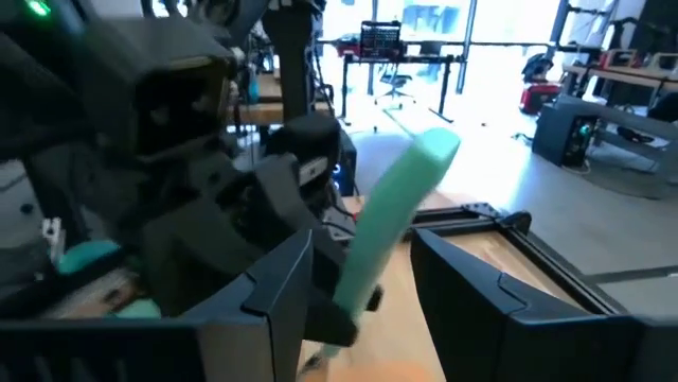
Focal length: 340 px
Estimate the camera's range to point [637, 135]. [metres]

It's roughly 3.073 m from the lens.

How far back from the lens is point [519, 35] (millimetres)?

4253 mm, roughly.

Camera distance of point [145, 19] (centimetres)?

Looks like 13.3 cm.

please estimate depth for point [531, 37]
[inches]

About 166.9 in.

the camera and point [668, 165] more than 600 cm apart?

No.

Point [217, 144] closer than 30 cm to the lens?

Yes.

